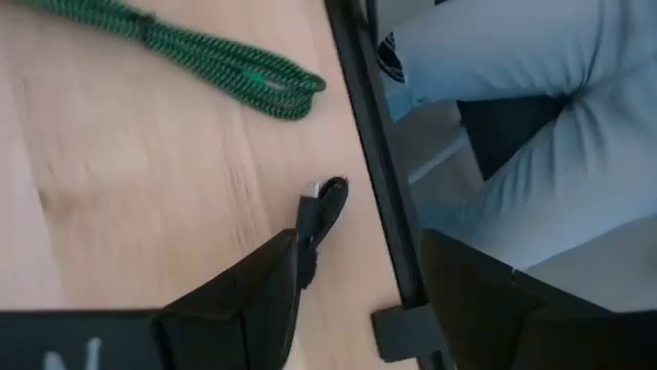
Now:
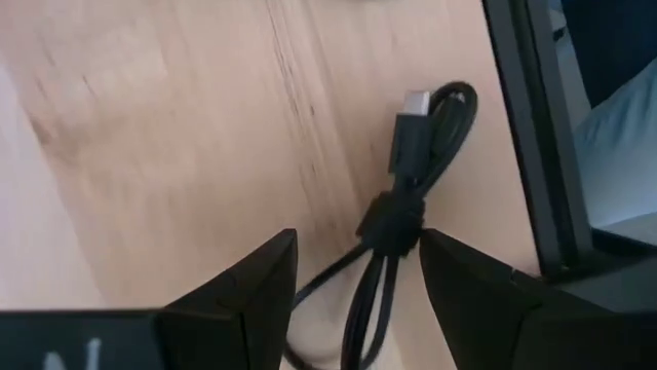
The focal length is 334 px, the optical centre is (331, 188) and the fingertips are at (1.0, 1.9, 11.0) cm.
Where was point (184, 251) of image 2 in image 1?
[145, 286]
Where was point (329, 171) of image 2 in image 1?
[256, 232]
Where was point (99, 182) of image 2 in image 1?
[83, 237]
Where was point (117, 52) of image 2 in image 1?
[113, 147]
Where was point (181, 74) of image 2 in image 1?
[157, 165]
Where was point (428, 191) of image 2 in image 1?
[318, 245]
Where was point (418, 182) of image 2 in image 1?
[312, 240]
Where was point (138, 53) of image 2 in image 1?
[127, 149]
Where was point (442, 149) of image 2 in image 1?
[327, 218]
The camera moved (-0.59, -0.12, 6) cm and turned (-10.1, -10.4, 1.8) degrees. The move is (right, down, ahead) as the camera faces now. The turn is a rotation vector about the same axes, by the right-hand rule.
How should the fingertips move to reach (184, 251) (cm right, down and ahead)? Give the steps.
Same point in image 1: (145, 286)
Lens distortion: small
With the camera's turn undone = (145, 286) rotated by (10.1, 10.4, -1.8) degrees = (225, 224)
Shift in x = 225 - 184 = 41 px
Pixels from centre = 225 - 331 = -106 px
Depth = (focal length * move right - pixels from centre * move ahead) / shift = (334 * (-0.59) - (-106) * 6) / 41 = (-197.06 - (-636)) / 41 = 438.94 / 41 = 10.7 cm
Right of the camera = (x - centre x) * depth / focal length = (184 - 331) * 10.7 / 334 = -4.7 cm
Down from the camera = (y - centre y) * depth / focal length = (251 - 188) * 10.7 / 334 = 2.0 cm
Offset = (right, down, depth) - fingertips = (-4.7, 2.0, 10.7) - (1.0, 1.9, 11.0) = (-5.7, 0.1, -0.3) cm
Between the fingers? no
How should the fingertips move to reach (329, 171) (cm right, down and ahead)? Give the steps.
Same point in image 1: (256, 232)
Lens distortion: small, but the parallax is too slight for a reliable depth
Depth by eye: about 11.5 cm
Right of the camera = (x - centre x) * depth / focal length = (329 - 331) * 11.5 / 334 = -0.1 cm
Down from the camera = (y - centre y) * depth / focal length = (171 - 188) * 11.5 / 334 = -0.6 cm
Offset = (right, down, depth) - fingertips = (-0.1, -0.6, 11.5) - (1.0, 1.9, 11.0) = (-1.1, -2.5, 0.5) cm
Between the fingers? no
